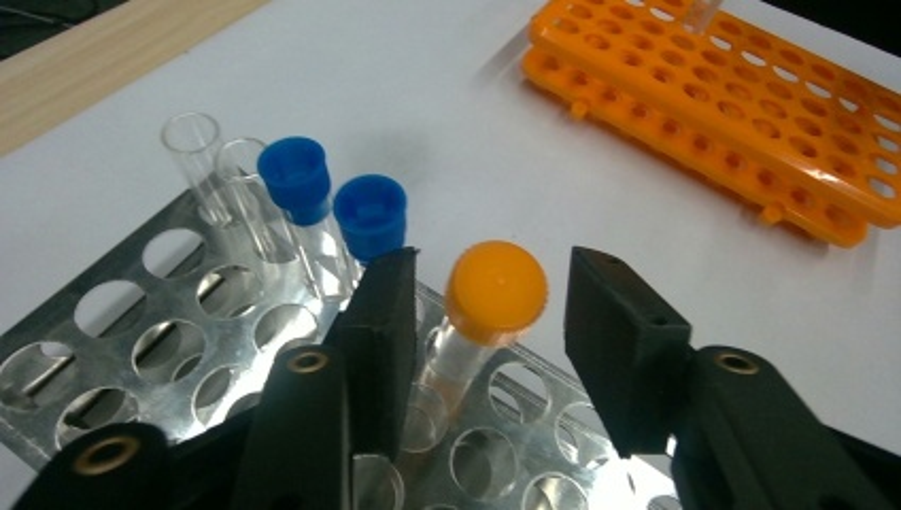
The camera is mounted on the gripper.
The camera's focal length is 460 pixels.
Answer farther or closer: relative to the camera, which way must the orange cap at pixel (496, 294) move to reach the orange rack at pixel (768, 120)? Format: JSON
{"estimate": "farther"}
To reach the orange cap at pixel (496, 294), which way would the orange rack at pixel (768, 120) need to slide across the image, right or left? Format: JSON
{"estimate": "left"}
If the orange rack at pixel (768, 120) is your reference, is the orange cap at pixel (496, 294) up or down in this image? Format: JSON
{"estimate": "down"}
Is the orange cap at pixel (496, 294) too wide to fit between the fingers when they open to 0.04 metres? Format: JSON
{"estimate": false}
